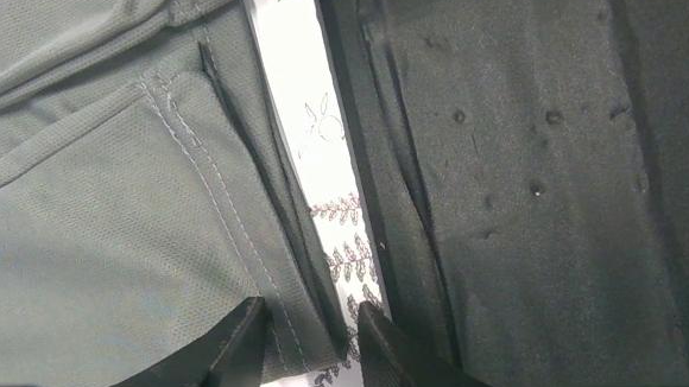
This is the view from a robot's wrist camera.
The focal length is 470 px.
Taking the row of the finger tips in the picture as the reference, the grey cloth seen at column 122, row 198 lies above it.
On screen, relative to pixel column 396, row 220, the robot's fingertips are lower.
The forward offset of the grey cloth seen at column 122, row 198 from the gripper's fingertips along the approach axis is 4.2 centimeters.
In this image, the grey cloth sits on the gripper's left.
